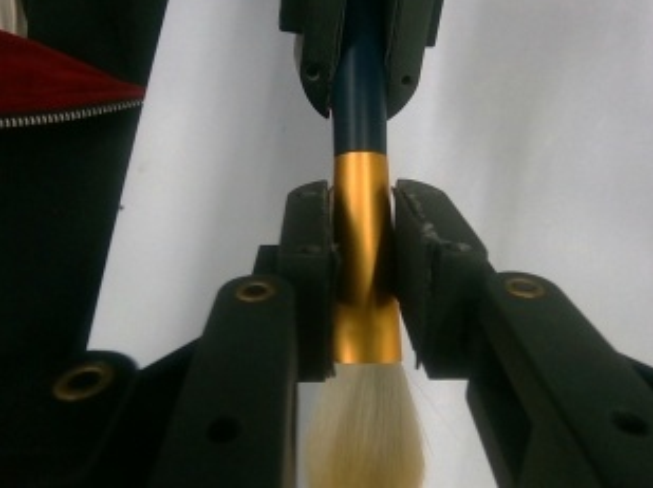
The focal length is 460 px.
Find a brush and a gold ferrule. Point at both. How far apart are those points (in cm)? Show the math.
Brush: at (364, 440), depth ≈ 9.2 cm
Gold ferrule: at (364, 311), depth ≈ 9.5 cm
Difference across the image ≈ 2.5 cm
Depth difference = 9.5 - 9.2 = 0.3 cm
Total distance = √(difference across the image² + depth difference²) = √(2.5² + 0.3²) = 2.5 cm
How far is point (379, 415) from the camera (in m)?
0.092
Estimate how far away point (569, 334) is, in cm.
6.3
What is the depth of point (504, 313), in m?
0.068
